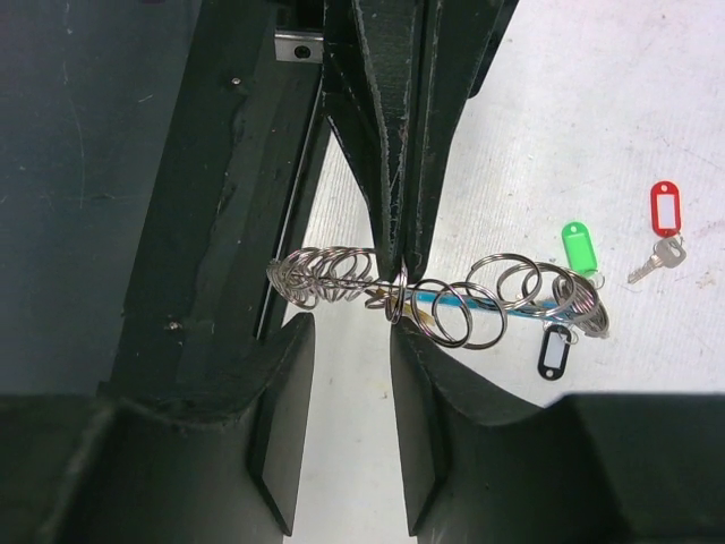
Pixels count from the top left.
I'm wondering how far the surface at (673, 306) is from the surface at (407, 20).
A string stretched from the surface at (407, 20) to the surface at (673, 306) would measure 38.2 centimetres.
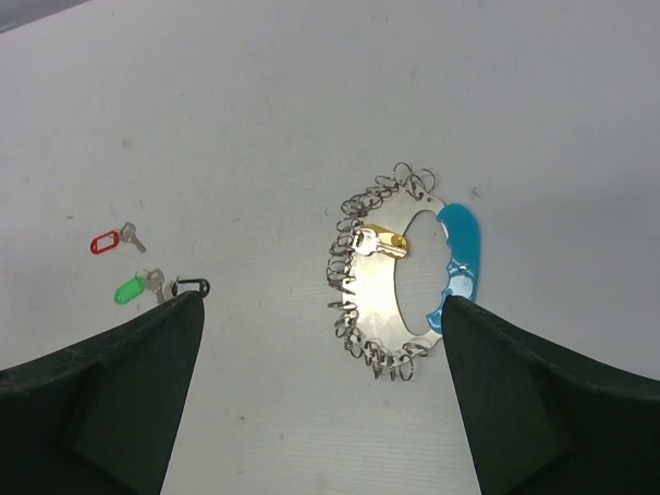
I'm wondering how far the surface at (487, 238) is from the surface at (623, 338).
A string stretched from the surface at (623, 338) to the surface at (487, 238) would measure 12.7 centimetres.
